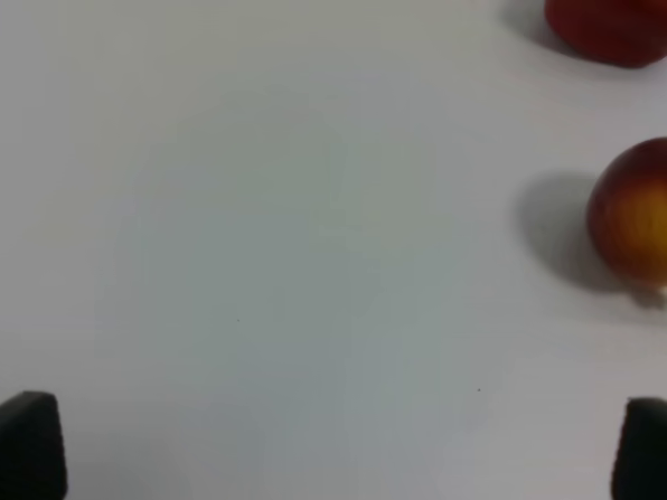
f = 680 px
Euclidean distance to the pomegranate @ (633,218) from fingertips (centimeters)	28.7
